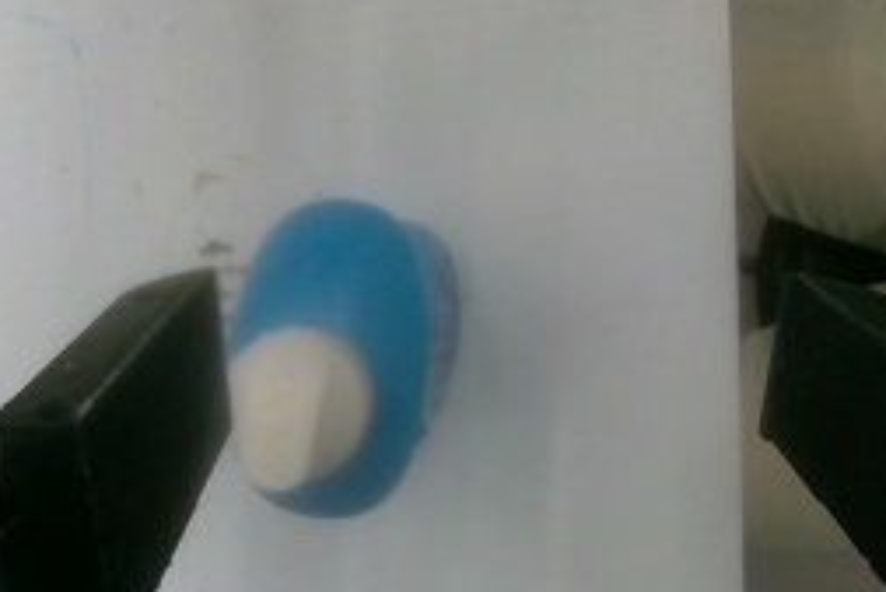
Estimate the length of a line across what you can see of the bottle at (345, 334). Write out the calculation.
True size ~ 7.9 cm
Edges: (293, 510), (382, 214)
Size in the image = sqrt((382 - 293)**2 + (510 - 214)**2) = 309 px
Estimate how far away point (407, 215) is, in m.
0.350
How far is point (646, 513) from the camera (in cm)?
34.5
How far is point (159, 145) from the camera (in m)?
0.359
